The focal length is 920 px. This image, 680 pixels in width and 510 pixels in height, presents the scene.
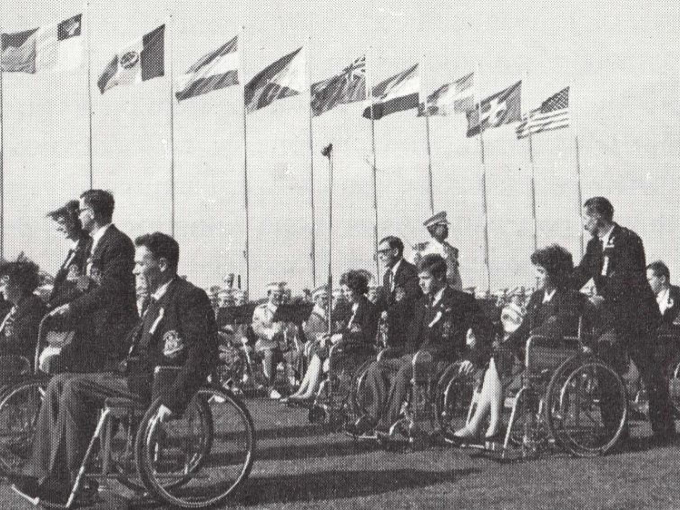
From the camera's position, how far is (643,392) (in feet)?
29.2

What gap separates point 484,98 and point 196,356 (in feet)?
50.0

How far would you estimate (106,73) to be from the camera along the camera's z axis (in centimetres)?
1413

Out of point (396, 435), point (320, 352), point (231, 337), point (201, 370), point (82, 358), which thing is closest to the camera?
point (201, 370)

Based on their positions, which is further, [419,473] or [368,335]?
[368,335]

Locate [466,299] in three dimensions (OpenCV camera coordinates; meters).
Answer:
(0.89, 0.31, 6.45)

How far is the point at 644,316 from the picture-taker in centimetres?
661

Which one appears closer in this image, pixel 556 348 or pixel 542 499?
pixel 542 499

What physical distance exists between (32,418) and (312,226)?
49.7 ft

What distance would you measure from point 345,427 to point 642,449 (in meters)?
2.15

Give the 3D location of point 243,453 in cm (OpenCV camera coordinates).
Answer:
(-49, 102, 470)

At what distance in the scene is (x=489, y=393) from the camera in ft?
20.2

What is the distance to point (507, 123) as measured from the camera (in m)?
18.5

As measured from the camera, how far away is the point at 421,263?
6550 mm

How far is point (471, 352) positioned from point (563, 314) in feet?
2.18

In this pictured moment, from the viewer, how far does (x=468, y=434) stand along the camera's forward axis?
19.9 feet

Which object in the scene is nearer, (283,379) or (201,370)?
(201,370)

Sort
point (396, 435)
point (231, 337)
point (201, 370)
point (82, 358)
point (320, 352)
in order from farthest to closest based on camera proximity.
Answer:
point (231, 337) > point (320, 352) > point (396, 435) > point (82, 358) > point (201, 370)

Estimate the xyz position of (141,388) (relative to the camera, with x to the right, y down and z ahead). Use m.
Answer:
(-0.98, 0.66, 4.55)

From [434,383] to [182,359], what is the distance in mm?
2328

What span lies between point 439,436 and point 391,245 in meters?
1.85

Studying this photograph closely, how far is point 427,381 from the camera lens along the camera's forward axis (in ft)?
20.6

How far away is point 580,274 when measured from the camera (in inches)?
254
